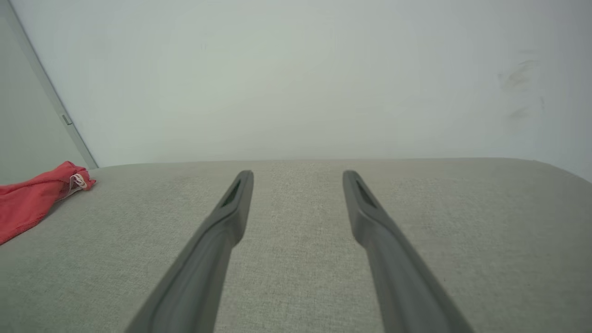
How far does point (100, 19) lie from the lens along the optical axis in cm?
60.1

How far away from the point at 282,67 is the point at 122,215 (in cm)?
46.2

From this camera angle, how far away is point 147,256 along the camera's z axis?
26.5cm

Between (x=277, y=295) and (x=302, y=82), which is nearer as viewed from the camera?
(x=277, y=295)

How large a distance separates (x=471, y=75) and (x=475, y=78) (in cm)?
1.4

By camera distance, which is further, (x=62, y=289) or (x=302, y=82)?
(x=302, y=82)

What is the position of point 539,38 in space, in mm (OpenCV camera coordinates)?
(517, -267, 439)

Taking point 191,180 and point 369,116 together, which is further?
point 369,116

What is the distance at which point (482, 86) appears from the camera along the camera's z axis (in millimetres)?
503

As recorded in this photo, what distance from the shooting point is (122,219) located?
335 millimetres

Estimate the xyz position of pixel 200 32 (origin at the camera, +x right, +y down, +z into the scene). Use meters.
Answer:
(-0.243, -0.339, 0.569)

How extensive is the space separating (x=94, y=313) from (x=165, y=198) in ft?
0.622

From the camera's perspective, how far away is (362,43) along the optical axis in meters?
0.512

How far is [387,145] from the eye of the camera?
0.609 meters

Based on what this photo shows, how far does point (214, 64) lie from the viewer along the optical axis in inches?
23.61

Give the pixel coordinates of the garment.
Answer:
[32, 197]

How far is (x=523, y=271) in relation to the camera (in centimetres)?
19.7

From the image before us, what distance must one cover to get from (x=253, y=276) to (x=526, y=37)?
69.0cm
